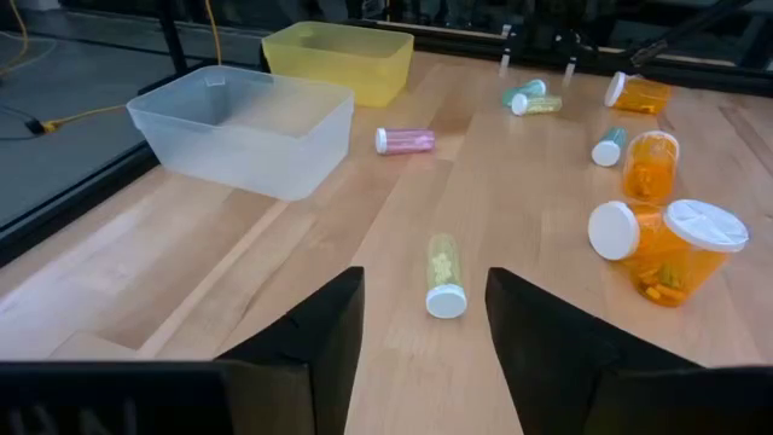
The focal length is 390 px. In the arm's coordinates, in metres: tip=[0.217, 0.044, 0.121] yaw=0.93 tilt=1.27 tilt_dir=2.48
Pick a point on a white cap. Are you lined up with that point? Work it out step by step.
White cap: pixel (707, 225)
Going straight down, the gripper lands: below the image
Offset right in the image ≈ 0.199 m
Offset up in the image ≈ 0.122 m
Image right, in the arm's axes = (cos(yaw), sin(yaw)) = (cos(0.93), sin(0.93)) = (0.598, 0.802)
Image up, in the arm's axes = (-sin(yaw), cos(yaw)) = (-0.802, 0.598)
Move = offset right · image right + offset up · image up = 0.199 · (0.598, 0.802) + 0.122 · (-0.802, 0.598) = (0.021, 0.233) m
New position = tip + move = (0.217, 0.044) + (0.021, 0.233) = (0.238, 0.277) m
Length of the move = √(0.021² + 0.233²) = 0.234 m
Lined up (within 0.02 m)? 0.234 ≥ 0.02, so no
